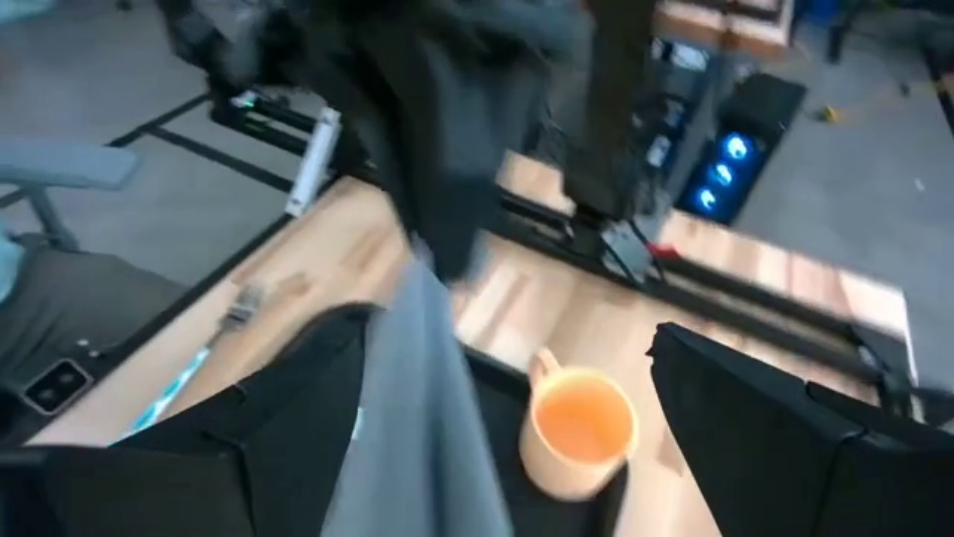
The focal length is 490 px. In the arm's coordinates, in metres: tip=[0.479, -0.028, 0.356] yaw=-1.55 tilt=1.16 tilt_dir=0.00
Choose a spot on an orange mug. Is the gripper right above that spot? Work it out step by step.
Orange mug: at (582, 425)
Where the gripper would land: below the picture
Gap right in the picture: about 0.106 m
Gap up in the picture: about 0.157 m
Picture right, in the arm's axes = (cos(yaw), sin(yaw)) = (cos(-1.55), sin(-1.55)) = (0.021, -1.000)
Picture up, in the arm's axes = (-sin(yaw), cos(yaw)) = (1.000, 0.021)
Move = gap right * picture right + gap up * picture up = 0.106 * (0.021, -1.000) + 0.157 * (1.000, 0.021) = (0.159, -0.103) m
New position = tip + move = (0.479, -0.028) + (0.159, -0.103) = (0.638, -0.131) m
Distance to move = sqrt(0.159^2 + (-0.103)^2) = 0.189 m
Lined up (within 0.02 m)? 0.189 >= 0.02, so no
